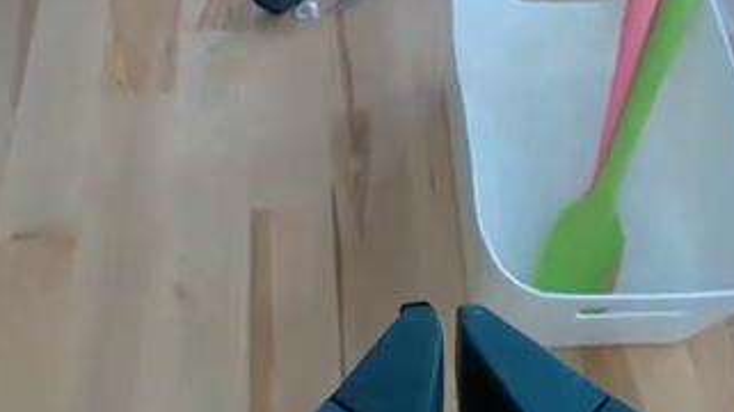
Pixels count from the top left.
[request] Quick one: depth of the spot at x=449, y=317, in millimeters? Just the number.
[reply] 372
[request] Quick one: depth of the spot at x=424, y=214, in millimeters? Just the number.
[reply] 402
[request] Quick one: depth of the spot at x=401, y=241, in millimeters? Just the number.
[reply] 393
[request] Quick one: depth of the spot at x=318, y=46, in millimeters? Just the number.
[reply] 458
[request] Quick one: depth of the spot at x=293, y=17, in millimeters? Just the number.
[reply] 470
